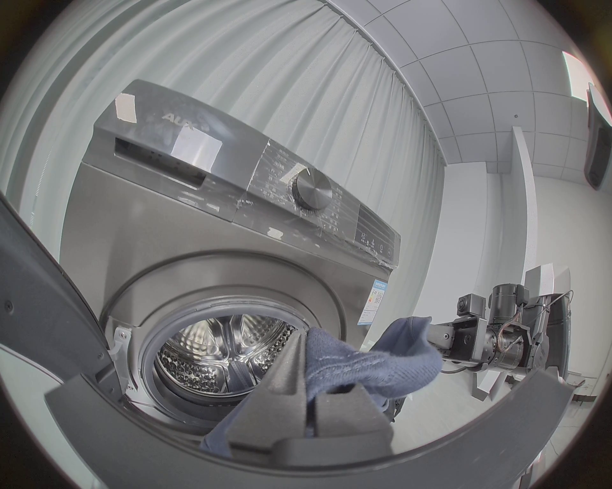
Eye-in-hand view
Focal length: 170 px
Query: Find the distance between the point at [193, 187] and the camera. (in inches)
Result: 6.1 inches from the camera.
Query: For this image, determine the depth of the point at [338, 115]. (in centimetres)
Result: 91.0 centimetres from the camera.
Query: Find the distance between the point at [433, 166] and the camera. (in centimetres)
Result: It's about 193.3 centimetres away.
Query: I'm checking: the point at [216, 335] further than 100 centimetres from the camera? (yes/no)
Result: No.
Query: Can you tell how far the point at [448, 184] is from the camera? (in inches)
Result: Close to 86.7 inches.
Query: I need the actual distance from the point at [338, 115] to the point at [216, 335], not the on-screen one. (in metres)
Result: Around 1.321 metres, point to point.
